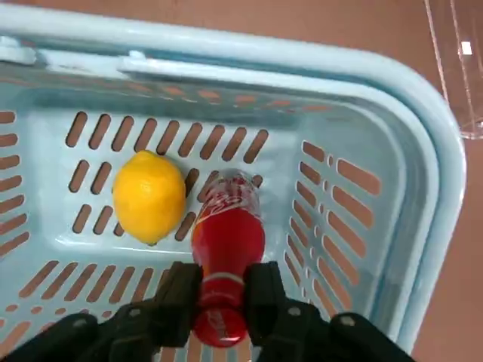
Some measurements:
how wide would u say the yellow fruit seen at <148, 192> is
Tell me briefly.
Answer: Close to 0.071 metres.
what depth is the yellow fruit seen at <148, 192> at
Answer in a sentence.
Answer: It's about 0.246 metres away.
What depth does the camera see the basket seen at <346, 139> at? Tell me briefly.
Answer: 0.183 metres or so.
